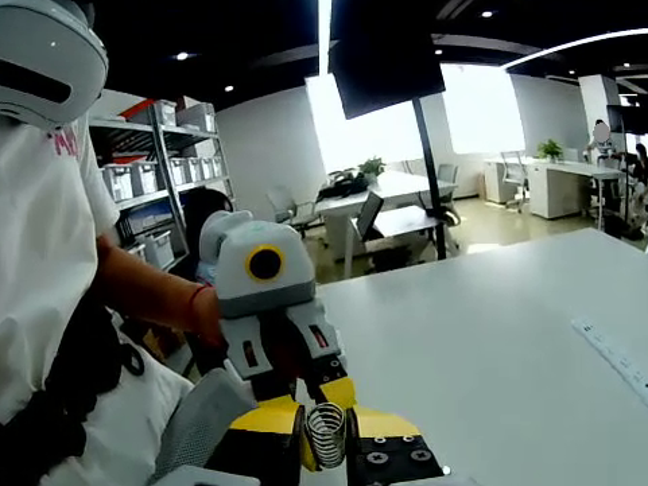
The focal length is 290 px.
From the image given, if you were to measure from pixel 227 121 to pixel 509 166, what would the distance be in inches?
176.04

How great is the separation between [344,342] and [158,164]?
205.3 cm

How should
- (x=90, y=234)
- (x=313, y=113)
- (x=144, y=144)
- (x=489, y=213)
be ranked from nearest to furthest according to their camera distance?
(x=90, y=234), (x=144, y=144), (x=489, y=213), (x=313, y=113)

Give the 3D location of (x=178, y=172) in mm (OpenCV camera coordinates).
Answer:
(-1277, -648, 2255)

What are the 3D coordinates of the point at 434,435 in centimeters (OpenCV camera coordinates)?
(15.5, 25.9, 30.5)

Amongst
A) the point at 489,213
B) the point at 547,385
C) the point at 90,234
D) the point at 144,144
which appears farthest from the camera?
the point at 489,213

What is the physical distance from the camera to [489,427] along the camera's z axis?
28.5 centimetres

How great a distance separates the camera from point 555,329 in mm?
414

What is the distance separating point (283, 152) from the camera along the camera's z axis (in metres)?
4.241

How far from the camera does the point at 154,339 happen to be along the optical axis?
148.8cm

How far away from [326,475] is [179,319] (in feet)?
0.901

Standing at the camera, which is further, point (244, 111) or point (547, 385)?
point (244, 111)

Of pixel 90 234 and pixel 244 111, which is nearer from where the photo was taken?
pixel 90 234

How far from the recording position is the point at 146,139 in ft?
6.456

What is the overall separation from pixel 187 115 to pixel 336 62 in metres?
2.231

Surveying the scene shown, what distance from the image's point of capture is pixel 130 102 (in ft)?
7.369

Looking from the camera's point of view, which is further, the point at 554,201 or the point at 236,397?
the point at 554,201

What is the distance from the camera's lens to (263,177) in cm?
434.6

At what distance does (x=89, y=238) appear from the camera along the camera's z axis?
0.192 metres

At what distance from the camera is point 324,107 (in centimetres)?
404.3

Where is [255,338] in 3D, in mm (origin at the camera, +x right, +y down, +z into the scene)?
(-48, 67, 189)

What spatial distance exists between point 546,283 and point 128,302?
2.824 ft

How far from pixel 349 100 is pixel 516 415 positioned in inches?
45.09
